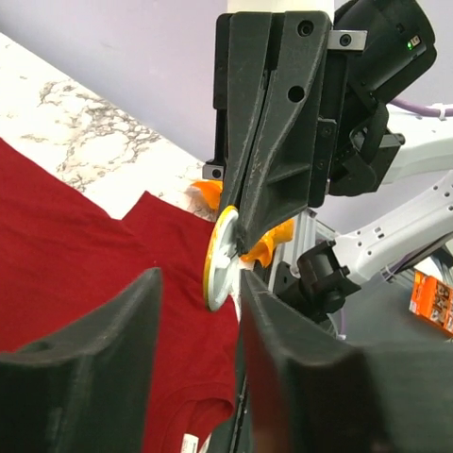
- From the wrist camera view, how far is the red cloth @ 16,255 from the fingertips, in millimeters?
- From the end effector fingertips to the red cloth @ 16,255 it is 381 mm.
